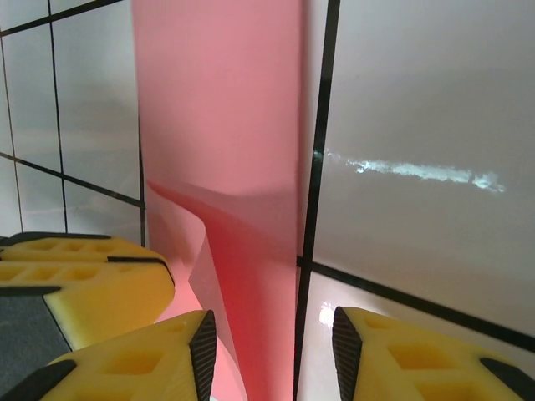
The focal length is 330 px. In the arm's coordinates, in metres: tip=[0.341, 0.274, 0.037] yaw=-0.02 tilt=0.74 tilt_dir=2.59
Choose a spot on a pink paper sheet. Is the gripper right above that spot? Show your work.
Pink paper sheet: at (220, 62)
Spot straight below the gripper: (318, 297)
Gap right in the image ≈ -0.039 m
Gap up in the image ≈ 0.084 m
Image right, in the arm's axes = (cos(yaw), sin(yaw)) = (cos(-0.02), sin(-0.02)) = (1.000, -0.020)
Image up, in the arm's axes = (-sin(yaw), cos(yaw)) = (0.020, 1.000)
Move = gap right × image right + gap up × image up = -0.039 × (1.000, -0.020) + 0.084 × (0.020, 1.000) = (-0.037, 0.085) m
New position = tip + move = (0.341, 0.274) + (-0.037, 0.085) = (0.304, 0.359) m
Length of the move = √((-0.037)² + 0.085²) = 0.093 m
Lined up (within 0.02 m)? 0.093 ≥ 0.02, so no
